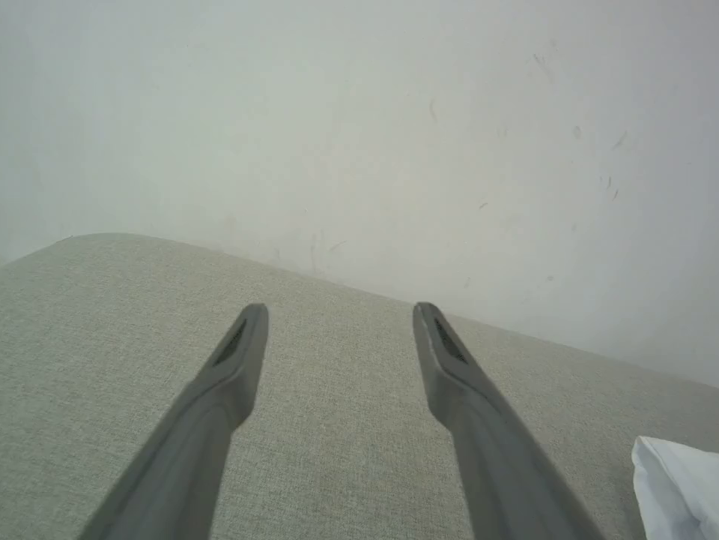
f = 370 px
sensor-to-pixel (223, 244) distance: 62 cm
pixel (332, 359) distance to camera: 31 cm
pixel (613, 178) camera range: 52 cm
pixel (380, 130) to pixel (380, 403) depth separation: 23 cm
